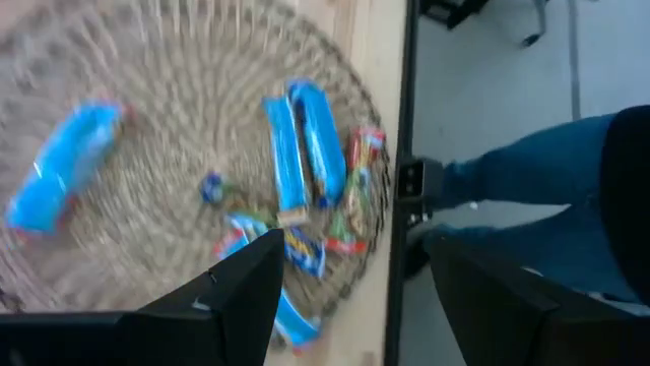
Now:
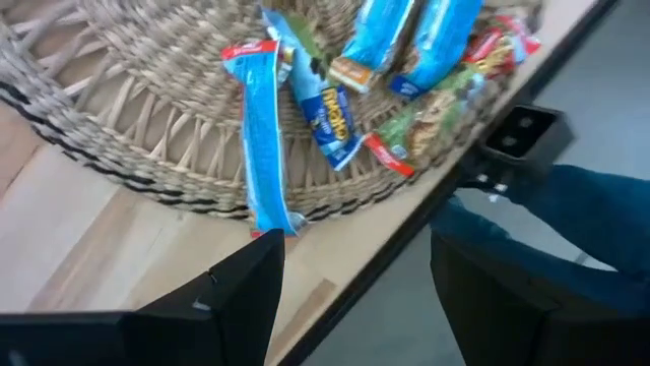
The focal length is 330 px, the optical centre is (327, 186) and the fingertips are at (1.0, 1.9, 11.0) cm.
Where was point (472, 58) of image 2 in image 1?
[353, 161]
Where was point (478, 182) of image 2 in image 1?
[413, 221]
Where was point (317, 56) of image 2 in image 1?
[267, 219]
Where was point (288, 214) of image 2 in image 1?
[308, 321]
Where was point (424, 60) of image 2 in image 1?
[327, 180]
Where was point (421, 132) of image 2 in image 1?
[354, 218]
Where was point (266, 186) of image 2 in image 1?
[283, 312]
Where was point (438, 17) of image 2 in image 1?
[319, 155]
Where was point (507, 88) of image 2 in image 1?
[389, 158]
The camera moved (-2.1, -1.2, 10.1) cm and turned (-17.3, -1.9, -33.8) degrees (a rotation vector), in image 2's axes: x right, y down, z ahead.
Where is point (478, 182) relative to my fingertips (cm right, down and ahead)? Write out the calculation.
Match in image 1: (413, 221)
Lens distortion: small
Corrected for the turn = (413, 221) rotated by (17.3, 1.9, 33.8) degrees = (418, 172)
Shift in x = 418 - 478 = -60 px
Pixels from centre = 418 - 327 = 91 px
Depth = (focal length * move right - pixels from centre * move ahead) / shift = (330 * (-2.1) - 91 * 10.1) / (-60) = (-693 - 919.1) / (-60) = -1612.1 / (-60) = 26.9 cm
Right of the camera = (x - centre x) * depth / focal length = (478 - 327) * 26.9 / 330 = 12.3 cm
Down from the camera = (y - centre y) * depth / focal length = (182 - 186) * 26.9 / 330 = -0.3 cm
Offset = (right, down, depth) - fingertips = (12.3, -0.3, 26.9) - (1.0, 1.9, 11.0) = (11.3, -2.2, 15.9) cm
Between the fingers? no
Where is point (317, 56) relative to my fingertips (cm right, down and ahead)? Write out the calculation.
Match in image 1: (267, 219)
Lens distortion: small
Corrected for the turn = (267, 219) rotated by (17.3, 1.9, 33.8) degrees = (297, 87)
Shift in y = 87 - 56 = 31 px
Pixels from centre = 87 - 186 = -99 px
Depth = (focal length * move down - pixels from centre * move ahead) / shift = (330 * (-1.2) - (-99) * 10.1) / 31 = (-396 - (-999.9)) / 31 = 603.9 / 31 = 19.5 cm
Right of the camera = (x - centre x) * depth / focal length = (317 - 327) * 19.5 / 330 = -0.6 cm
Down from the camera = (y - centre y) * depth / focal length = (56 - 186) * 19.5 / 330 = -7.7 cm
Offset = (right, down, depth) - fingertips = (-0.6, -7.7, 19.5) - (1.0, 1.9, 11.0) = (-1.6, -9.6, 8.5) cm
Between the fingers? no
